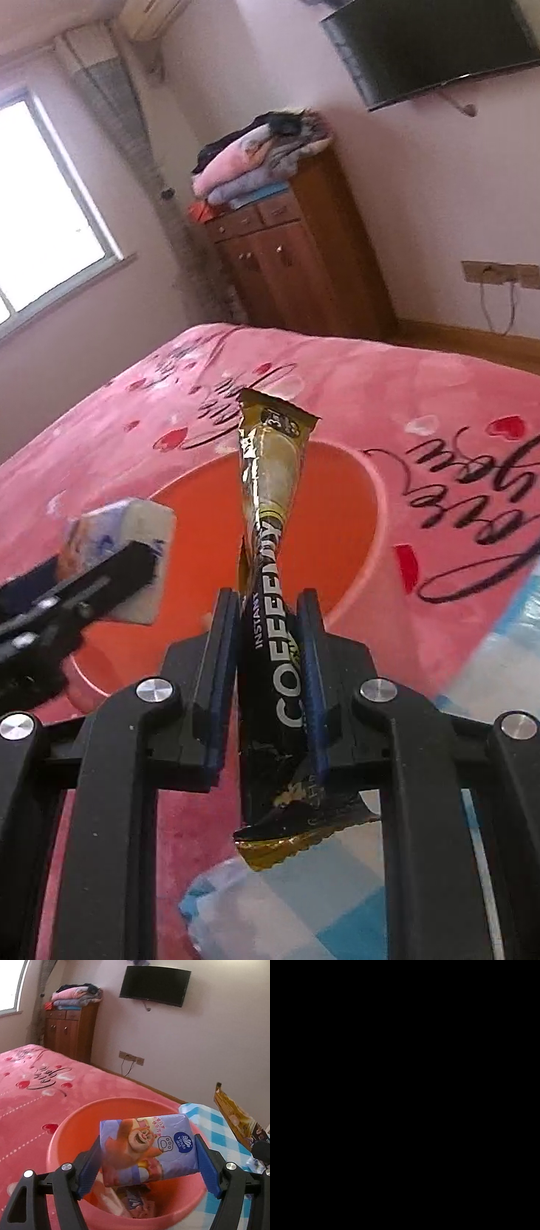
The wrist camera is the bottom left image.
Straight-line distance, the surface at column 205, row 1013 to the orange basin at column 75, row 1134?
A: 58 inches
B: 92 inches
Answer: A: 58 inches
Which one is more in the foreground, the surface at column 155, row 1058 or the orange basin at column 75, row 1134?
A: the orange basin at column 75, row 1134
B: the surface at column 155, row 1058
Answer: A: the orange basin at column 75, row 1134
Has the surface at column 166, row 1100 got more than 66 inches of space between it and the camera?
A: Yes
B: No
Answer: B: No
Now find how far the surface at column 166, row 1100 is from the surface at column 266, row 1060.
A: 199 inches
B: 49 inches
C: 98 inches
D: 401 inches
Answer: B: 49 inches
